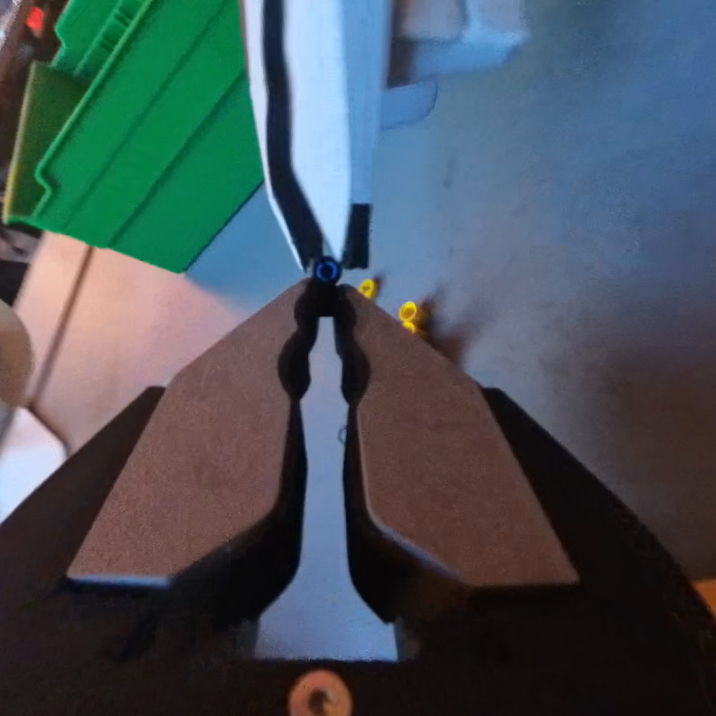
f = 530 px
Distance from the surface at x=431, y=238 to the surface at x=509, y=528? [m] -> 0.154
Distance from the surface at x=391, y=77 to the surface at x=74, y=90? [m] -> 0.380
Distance from the surface at x=513, y=149 to the surface at x=149, y=641? [m] -> 0.194
Looking at this photo, what's the depth of the surface at x=431, y=238? [m] -> 0.209
The surface at x=513, y=149 — depth? [m] -> 0.197
depth from camera for the surface at x=391, y=77
[m] -> 0.119
Okay, the surface at x=47, y=234 versus the surface at x=74, y=90: which one's closer to the camera? -> surface at x=74, y=90
